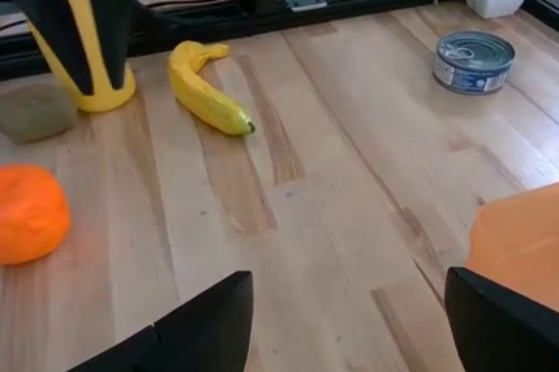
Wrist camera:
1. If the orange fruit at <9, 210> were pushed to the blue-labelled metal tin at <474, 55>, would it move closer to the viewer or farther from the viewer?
farther
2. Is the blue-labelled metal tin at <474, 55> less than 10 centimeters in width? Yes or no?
yes
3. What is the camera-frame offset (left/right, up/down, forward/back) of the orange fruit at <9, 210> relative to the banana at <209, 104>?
left by 10.6 centimeters / down by 10.7 centimeters / back by 12.8 centimeters
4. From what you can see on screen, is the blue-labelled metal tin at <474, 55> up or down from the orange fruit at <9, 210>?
up
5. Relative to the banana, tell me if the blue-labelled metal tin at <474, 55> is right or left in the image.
right
